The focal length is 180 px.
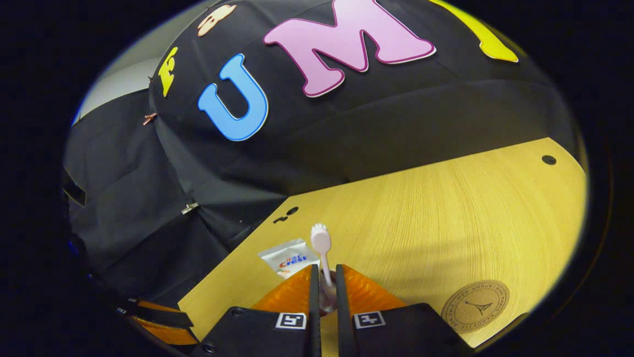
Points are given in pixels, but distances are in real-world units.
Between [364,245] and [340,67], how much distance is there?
453mm

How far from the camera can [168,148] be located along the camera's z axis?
73.7cm

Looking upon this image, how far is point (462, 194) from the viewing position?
255 mm

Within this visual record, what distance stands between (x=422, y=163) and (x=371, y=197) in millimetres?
193

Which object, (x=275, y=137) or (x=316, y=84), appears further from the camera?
(x=275, y=137)

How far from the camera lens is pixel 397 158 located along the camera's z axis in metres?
0.463

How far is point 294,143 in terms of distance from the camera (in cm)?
55.0

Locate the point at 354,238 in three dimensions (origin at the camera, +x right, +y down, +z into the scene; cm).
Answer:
(7.3, 13.0, 31.7)

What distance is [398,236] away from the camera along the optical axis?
26.2 centimetres

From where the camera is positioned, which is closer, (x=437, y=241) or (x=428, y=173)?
(x=437, y=241)

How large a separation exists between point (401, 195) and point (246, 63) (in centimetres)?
61.0

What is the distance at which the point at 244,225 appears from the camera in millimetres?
853

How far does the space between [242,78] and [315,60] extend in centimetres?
24.6

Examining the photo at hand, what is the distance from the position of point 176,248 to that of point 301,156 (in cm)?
89.9

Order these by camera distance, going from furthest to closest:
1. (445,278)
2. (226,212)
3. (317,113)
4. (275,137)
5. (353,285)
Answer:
(226,212)
(275,137)
(317,113)
(445,278)
(353,285)

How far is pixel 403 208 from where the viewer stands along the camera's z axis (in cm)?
32.6

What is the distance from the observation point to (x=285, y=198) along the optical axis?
73.4cm

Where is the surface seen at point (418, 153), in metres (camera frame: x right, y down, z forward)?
(0.277, -0.083, 0.426)

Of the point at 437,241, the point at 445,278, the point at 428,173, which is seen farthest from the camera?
the point at 428,173

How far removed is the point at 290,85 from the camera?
1.407 feet

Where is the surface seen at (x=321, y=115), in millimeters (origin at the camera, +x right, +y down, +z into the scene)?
(11, -199, 461)

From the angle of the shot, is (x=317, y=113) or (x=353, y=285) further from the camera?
(x=317, y=113)

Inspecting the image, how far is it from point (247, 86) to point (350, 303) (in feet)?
2.007
